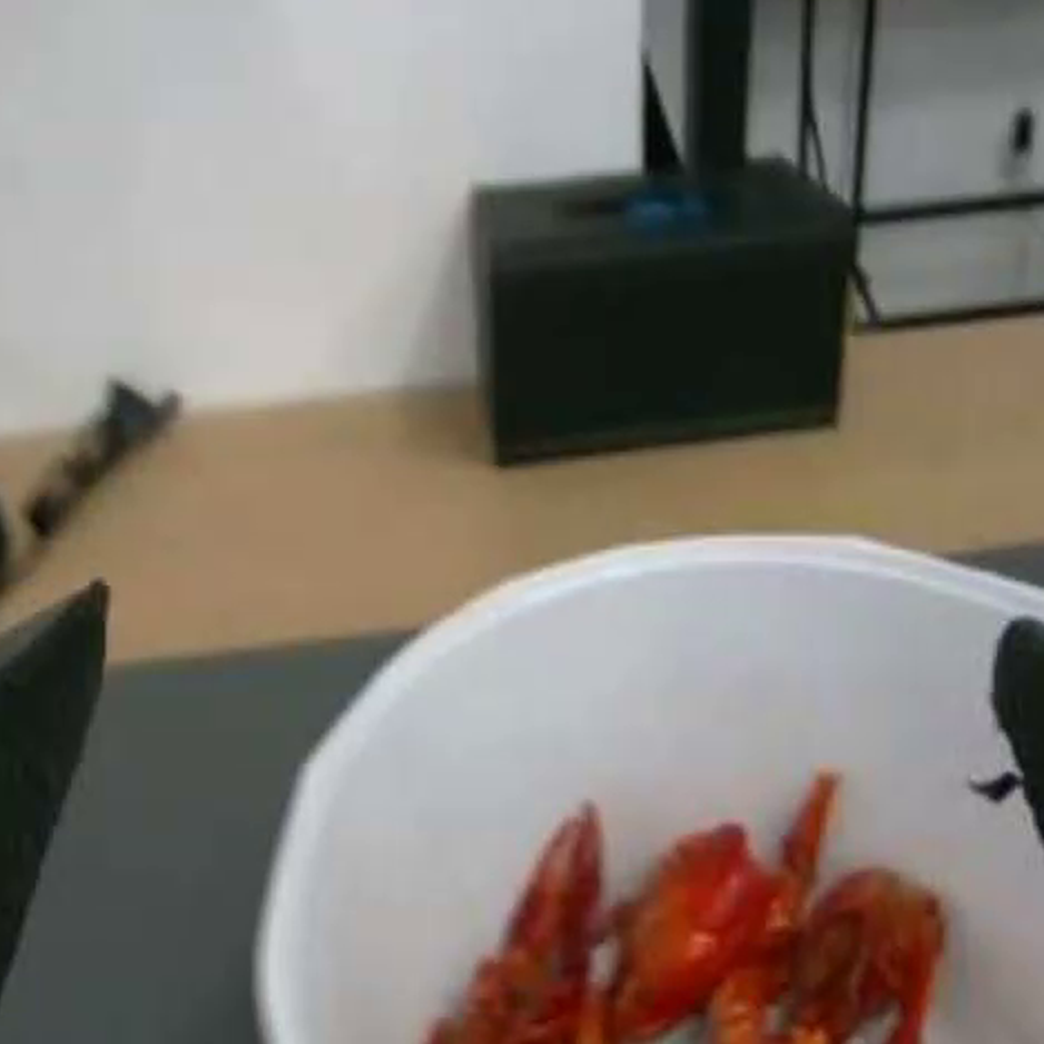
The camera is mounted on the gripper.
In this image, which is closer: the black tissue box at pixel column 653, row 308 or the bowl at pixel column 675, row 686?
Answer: The bowl.
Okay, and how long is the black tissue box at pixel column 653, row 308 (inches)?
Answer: 8.0 in.
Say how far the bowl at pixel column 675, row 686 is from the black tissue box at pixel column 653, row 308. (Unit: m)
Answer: 0.300 m.
